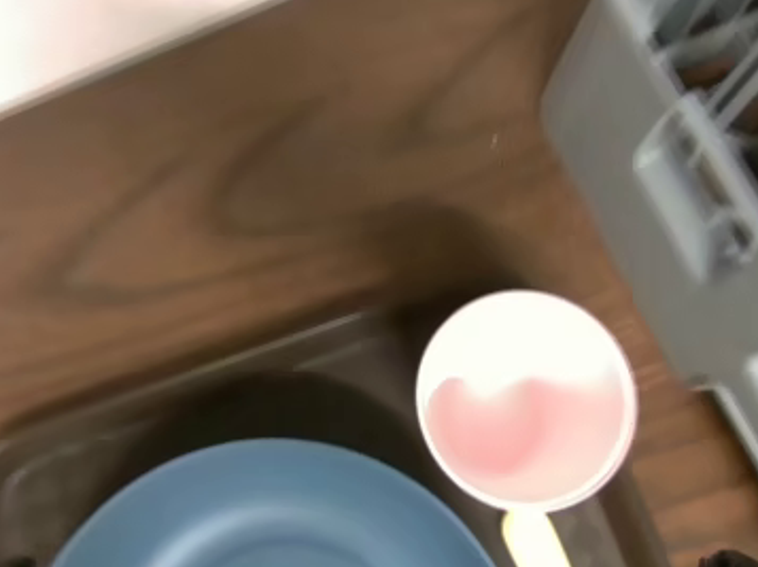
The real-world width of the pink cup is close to 7.6 cm.
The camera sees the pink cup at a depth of 28.3 cm.
